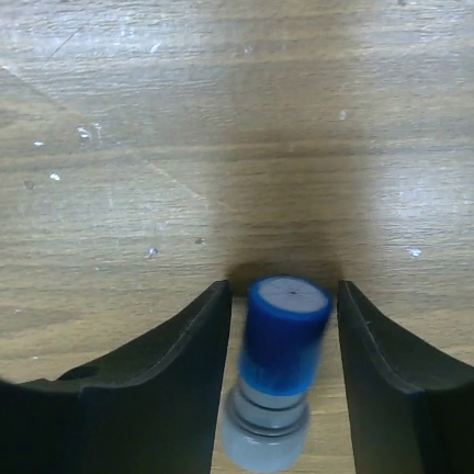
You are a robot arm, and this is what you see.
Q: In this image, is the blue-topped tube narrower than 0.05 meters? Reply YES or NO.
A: YES.
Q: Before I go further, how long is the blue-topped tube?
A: 0.068 meters.
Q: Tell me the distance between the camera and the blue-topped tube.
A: 0.141 meters.
